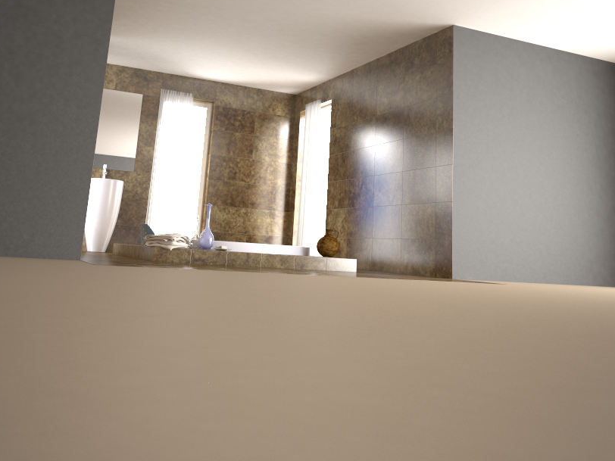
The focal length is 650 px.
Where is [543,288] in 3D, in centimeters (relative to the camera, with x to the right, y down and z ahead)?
(186, 43, 540)

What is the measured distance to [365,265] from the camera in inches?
306

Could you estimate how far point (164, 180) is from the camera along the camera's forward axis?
352 inches

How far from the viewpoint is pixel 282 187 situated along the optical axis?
9.75 metres

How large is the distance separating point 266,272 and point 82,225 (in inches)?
55.8

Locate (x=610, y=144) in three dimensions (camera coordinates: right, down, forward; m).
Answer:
(3.38, -0.95, 7.32)

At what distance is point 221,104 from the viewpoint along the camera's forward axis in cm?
933

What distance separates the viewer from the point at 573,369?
117 centimetres

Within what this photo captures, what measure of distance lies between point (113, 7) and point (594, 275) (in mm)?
5485

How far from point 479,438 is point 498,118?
6359mm

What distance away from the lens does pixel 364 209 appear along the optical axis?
783cm

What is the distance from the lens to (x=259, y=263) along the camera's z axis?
616 cm

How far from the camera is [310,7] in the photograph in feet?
20.2

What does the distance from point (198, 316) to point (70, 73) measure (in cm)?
383

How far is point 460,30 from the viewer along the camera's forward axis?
645 centimetres

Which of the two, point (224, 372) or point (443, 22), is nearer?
point (224, 372)

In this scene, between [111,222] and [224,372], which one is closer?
[224,372]

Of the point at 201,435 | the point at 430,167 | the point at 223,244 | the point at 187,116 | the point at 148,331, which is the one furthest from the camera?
the point at 187,116

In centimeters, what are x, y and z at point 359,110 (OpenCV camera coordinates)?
(65, -149, 806)

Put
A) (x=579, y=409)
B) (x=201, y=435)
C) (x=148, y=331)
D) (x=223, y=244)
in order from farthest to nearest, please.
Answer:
(x=223, y=244)
(x=148, y=331)
(x=579, y=409)
(x=201, y=435)

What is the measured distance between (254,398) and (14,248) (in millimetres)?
4393

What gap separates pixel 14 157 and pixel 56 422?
4509 mm
